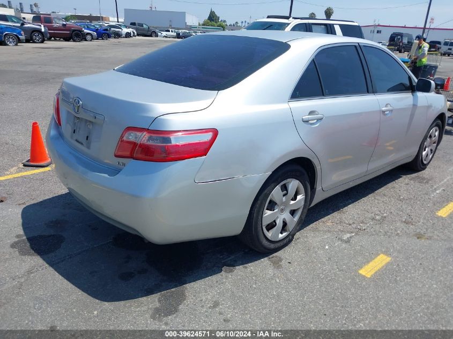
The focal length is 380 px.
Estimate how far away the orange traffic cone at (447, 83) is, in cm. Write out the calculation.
Opposite edges: (448, 76), (446, 90)
True size ≈ 32.7 cm
Size in the image = √((448 − 446)² + (90 − 76)²) = 14 px
Depth = focal length × true size ÷ size in the image = 380 × 32.7 ÷ 14 = 887.6 cm
